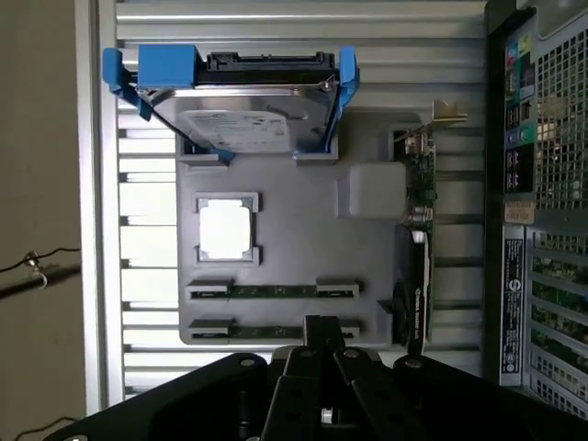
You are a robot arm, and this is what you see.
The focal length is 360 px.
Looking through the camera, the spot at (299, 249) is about 32 cm away.
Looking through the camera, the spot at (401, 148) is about 27 cm away.
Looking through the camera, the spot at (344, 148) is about 32 cm away.
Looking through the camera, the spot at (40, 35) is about 119 cm away.
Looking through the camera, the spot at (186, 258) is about 32 cm away.
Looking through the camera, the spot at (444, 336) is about 33 cm away.
